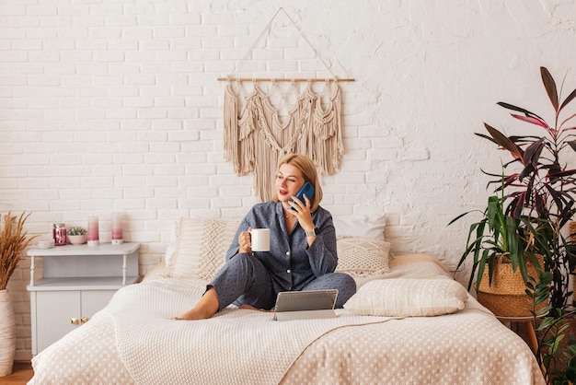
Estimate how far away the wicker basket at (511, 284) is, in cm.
318.4
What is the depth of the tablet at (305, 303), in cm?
241.6
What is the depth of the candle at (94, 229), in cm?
373.5
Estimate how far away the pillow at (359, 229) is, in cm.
376.4
